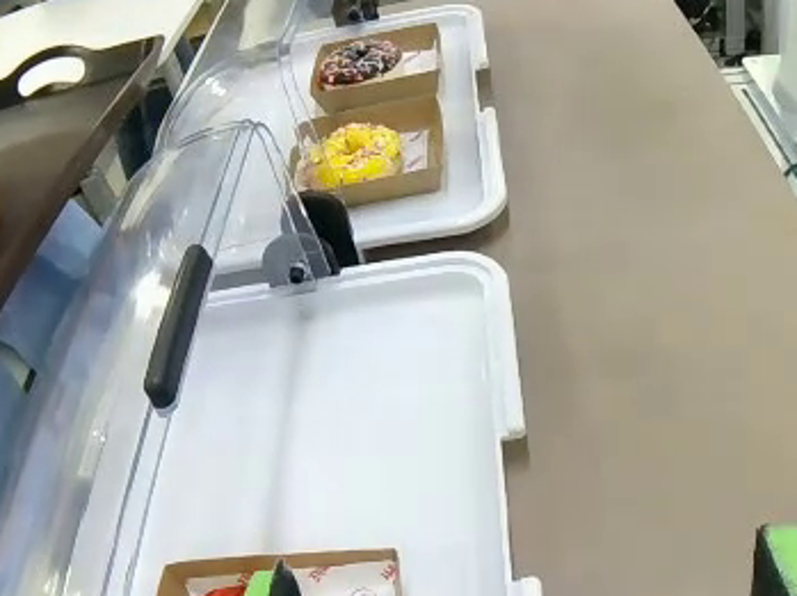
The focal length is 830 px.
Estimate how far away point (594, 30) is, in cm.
91.9
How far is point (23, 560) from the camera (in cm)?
30.4
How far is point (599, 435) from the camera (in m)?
0.514
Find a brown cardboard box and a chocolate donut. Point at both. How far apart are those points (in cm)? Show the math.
Brown cardboard box: at (421, 37), depth ≈ 93.3 cm
Chocolate donut: at (359, 60), depth ≈ 86.1 cm
Gap across the image ≈ 8.2 cm
Depth gap = 93.3 − 86.1 = 7.2 cm
Straight-line distance = √(gap across the image² + depth gap²) = √(8.2² + 7.2²) = 10.9 cm
